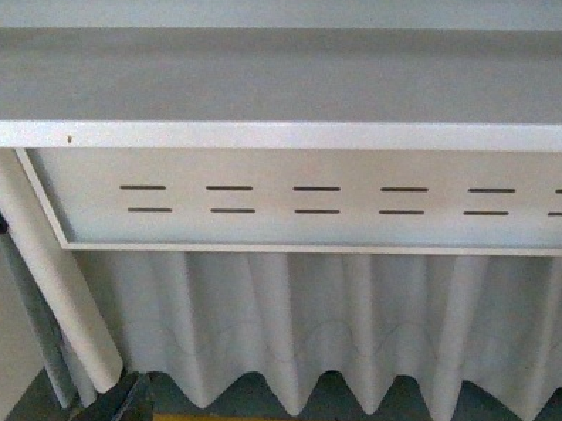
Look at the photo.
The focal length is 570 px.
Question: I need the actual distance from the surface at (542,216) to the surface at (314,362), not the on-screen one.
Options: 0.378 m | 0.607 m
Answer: 0.378 m

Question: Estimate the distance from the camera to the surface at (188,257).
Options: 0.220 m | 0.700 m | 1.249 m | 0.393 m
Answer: 0.700 m

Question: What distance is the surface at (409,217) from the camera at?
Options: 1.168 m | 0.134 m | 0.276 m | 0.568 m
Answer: 0.568 m

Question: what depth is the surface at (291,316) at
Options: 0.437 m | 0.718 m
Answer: 0.718 m

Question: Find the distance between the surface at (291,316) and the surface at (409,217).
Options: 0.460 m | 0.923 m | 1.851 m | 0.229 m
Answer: 0.229 m

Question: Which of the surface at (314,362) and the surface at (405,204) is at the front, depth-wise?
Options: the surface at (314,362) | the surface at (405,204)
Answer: the surface at (405,204)

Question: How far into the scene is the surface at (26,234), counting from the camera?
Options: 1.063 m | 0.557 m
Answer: 0.557 m

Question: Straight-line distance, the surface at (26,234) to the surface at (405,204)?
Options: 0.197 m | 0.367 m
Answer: 0.367 m

